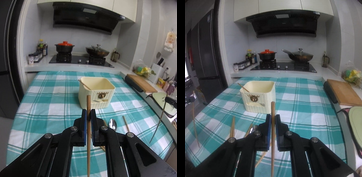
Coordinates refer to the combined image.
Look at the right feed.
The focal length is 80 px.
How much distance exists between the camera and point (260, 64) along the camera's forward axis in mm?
1057

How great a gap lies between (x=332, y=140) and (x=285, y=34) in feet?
4.178

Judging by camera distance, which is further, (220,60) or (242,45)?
(242,45)

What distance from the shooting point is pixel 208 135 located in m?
0.271

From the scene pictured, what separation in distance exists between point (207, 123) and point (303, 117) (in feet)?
1.762

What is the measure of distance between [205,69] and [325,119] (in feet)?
5.098

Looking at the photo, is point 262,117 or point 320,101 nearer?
point 262,117

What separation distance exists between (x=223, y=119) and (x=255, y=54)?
1177 millimetres

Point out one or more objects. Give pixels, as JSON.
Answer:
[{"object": "spoon", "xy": [253, 128]}]

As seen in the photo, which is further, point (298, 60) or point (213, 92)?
point (213, 92)

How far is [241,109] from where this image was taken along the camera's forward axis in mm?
451

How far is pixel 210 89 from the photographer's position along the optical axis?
3.762 ft

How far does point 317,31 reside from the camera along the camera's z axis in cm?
92.0

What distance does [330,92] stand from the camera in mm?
462

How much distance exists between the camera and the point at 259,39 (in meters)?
1.214

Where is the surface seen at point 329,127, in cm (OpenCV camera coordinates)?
(26.2, 17.8, 29.1)

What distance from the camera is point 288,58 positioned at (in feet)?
4.175

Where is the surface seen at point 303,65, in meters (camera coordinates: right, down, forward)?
(0.350, -0.278, 0.930)
